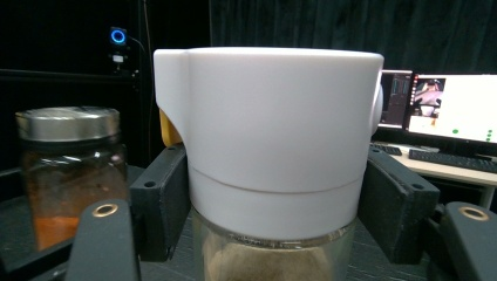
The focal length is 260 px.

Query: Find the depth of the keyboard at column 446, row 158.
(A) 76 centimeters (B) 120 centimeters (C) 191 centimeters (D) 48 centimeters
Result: B
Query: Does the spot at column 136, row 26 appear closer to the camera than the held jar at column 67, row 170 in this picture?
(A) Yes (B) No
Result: B
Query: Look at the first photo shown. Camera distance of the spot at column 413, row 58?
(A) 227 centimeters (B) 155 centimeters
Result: B
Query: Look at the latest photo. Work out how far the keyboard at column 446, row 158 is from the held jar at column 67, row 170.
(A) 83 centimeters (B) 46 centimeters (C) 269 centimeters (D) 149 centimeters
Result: D
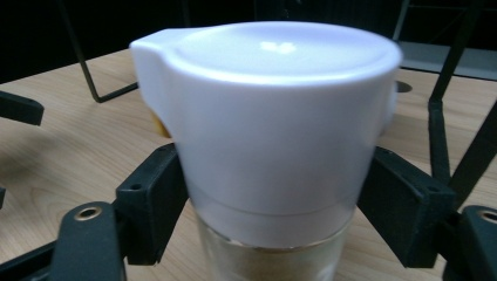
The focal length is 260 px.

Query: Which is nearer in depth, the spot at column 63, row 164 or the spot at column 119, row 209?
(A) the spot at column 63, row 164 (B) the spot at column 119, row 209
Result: B
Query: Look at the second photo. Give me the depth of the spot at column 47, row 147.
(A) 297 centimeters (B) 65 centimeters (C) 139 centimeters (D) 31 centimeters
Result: D
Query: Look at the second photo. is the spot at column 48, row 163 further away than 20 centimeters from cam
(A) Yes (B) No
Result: A
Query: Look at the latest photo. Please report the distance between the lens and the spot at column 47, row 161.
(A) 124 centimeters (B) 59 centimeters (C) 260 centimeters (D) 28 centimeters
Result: D
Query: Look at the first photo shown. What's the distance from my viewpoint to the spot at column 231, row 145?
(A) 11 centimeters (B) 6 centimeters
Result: B
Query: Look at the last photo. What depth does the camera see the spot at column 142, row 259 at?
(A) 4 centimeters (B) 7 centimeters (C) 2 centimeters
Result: B
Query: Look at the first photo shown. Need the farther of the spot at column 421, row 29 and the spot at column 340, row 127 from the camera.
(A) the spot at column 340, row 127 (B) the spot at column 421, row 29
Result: B
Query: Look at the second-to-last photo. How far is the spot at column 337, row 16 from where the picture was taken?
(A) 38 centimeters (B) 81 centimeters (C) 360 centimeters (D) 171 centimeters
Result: D
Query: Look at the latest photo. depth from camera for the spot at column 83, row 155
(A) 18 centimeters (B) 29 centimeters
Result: B
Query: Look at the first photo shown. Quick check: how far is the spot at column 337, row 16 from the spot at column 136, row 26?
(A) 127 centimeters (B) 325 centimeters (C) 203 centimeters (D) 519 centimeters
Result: A
